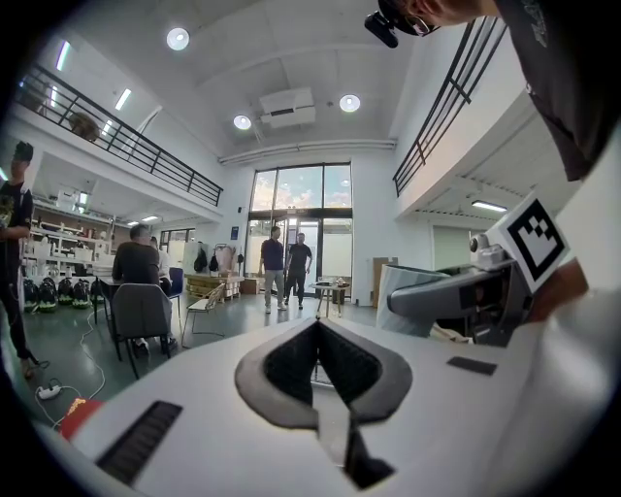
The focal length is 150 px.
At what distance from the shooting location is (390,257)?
3.554 meters

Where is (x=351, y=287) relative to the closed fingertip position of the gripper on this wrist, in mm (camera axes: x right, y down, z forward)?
(1064, 1038, 3675)

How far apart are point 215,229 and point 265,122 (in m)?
3.708

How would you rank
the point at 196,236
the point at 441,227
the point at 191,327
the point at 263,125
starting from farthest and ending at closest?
the point at 196,236 > the point at 263,125 > the point at 441,227 > the point at 191,327

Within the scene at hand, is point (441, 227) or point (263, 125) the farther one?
point (263, 125)

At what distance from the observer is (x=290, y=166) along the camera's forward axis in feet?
15.532

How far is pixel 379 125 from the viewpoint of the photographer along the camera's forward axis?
3669 millimetres

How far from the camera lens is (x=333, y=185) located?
4383 millimetres

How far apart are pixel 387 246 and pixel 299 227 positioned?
8.471ft

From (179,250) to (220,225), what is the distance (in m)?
2.191

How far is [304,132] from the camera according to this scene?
13.598 ft

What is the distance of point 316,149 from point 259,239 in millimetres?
3397

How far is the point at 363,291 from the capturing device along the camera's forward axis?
3.607m

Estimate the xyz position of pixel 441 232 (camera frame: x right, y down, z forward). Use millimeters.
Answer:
(3799, -434, 3442)

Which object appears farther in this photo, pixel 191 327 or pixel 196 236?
pixel 196 236

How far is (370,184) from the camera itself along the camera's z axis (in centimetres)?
395.5

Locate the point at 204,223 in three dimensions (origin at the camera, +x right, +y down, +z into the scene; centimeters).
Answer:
(-382.6, -84.1, 449.8)

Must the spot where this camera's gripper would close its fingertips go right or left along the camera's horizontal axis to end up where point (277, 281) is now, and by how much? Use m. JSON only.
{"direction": "left", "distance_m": 0.728}

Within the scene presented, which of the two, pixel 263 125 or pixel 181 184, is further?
pixel 263 125

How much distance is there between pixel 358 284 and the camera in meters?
3.655

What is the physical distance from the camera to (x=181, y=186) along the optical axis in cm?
305.6

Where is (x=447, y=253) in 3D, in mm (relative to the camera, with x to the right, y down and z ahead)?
(3938, 189, 3344)

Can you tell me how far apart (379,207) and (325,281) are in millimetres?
2932

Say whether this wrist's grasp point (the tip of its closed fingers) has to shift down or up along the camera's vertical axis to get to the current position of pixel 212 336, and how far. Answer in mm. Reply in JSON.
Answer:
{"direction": "down", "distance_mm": 1079}

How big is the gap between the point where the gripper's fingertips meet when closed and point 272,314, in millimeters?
2888

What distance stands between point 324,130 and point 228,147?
350.7cm

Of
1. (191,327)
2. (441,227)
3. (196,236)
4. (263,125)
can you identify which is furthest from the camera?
(196,236)
